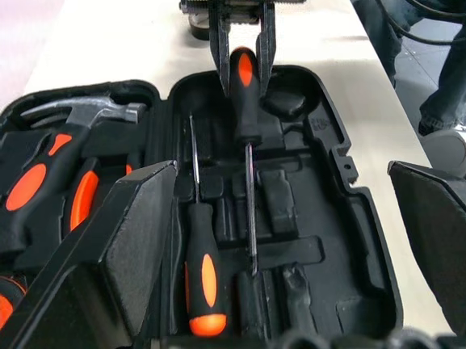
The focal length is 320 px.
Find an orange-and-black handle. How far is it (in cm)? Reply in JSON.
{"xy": [245, 84], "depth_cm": 24.8}
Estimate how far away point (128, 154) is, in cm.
25.3
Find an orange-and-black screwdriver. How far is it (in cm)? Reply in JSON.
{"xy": [205, 308], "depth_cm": 18.6}
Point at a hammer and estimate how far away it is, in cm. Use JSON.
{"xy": [47, 174], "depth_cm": 22.5}
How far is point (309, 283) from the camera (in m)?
0.207
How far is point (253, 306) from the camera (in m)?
0.195
